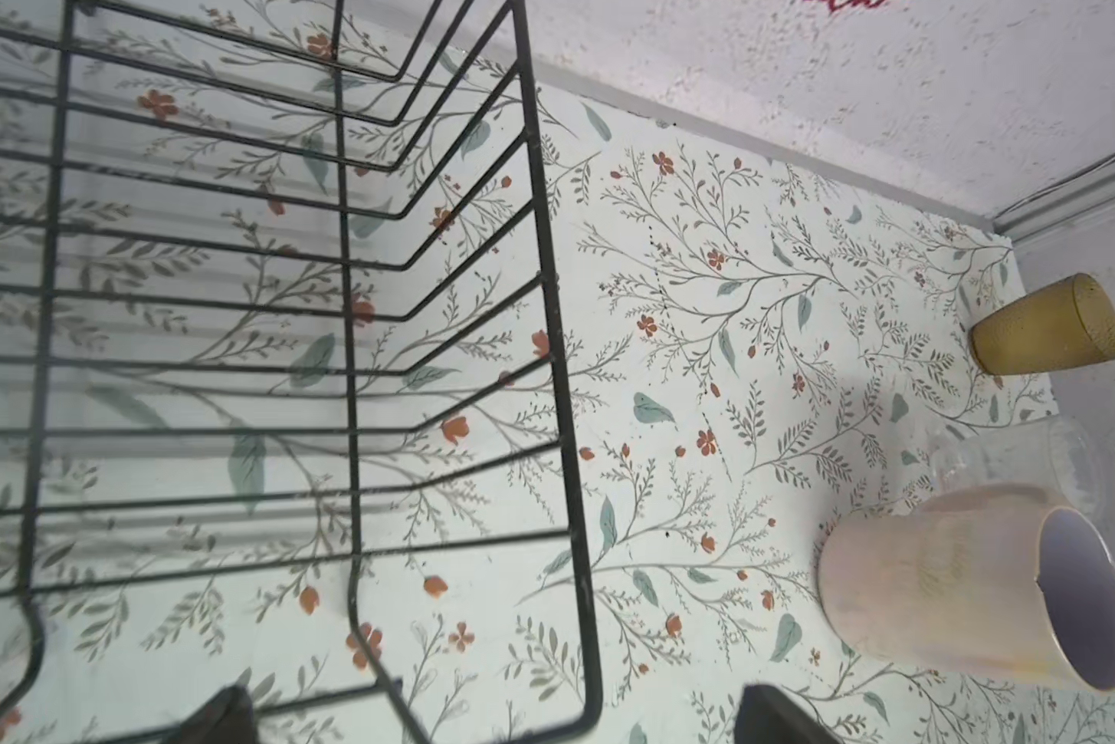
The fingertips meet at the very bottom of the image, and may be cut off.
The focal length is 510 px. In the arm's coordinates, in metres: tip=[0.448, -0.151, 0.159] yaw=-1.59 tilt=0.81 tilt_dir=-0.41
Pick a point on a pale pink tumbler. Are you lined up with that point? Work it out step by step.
Pale pink tumbler: at (979, 584)
Where the gripper would land, going straight down: (372, 634)
Offset right in the image ≈ 0.291 m
Offset up in the image ≈ 0.017 m
Image right, in the arm's axes = (cos(yaw), sin(yaw)) = (cos(-1.59), sin(-1.59)) = (-0.019, -1.000)
Image up, in the arm's axes = (-sin(yaw), cos(yaw)) = (1.000, -0.019)
Move = offset right × image right + offset up × image up = 0.291 × (-0.019, -1.000) + 0.017 × (1.000, -0.019) = (0.011, -0.291) m
Target = tip + move = (0.448, -0.151) + (0.011, -0.291) = (0.459, -0.442) m
Distance to move = √(0.011² + (-0.291)²) = 0.291 m
Lined up (within 0.02 m)? 0.291 ≥ 0.02, so no
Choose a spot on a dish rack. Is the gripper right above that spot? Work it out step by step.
Dish rack: at (50, 226)
Where the gripper would land, going straight down: (372, 634)
Offset right in the image ≈ -0.143 m
Offset up in the image ≈ 0.158 m
Image right, in the arm's axes = (cos(yaw), sin(yaw)) = (cos(-1.59), sin(-1.59)) = (-0.019, -1.000)
Image up, in the arm's axes = (-sin(yaw), cos(yaw)) = (1.000, -0.019)
Move = offset right × image right + offset up × image up = -0.143 × (-0.019, -1.000) + 0.158 × (1.000, -0.019) = (0.161, 0.140) m
Target = tip + move = (0.448, -0.151) + (0.161, 0.140) = (0.609, -0.011) m
Distance to move = √(0.161² + 0.140²) = 0.213 m
Lined up (within 0.02 m)? 0.213 ≥ 0.02, so no
